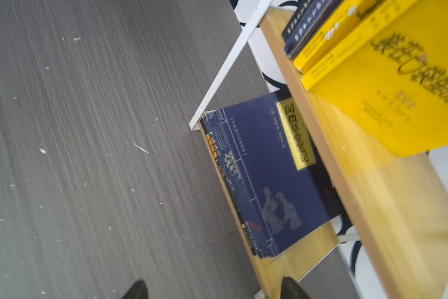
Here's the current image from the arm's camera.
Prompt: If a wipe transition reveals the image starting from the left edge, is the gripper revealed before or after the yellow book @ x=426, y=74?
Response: before

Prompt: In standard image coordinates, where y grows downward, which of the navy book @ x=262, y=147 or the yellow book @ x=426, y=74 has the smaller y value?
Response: the yellow book

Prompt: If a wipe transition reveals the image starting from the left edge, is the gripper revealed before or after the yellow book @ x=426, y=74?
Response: before

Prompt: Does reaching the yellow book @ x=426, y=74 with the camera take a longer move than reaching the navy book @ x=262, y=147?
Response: no

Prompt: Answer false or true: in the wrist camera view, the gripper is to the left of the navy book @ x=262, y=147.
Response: true

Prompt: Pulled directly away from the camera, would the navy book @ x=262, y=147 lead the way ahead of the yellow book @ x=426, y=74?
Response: yes

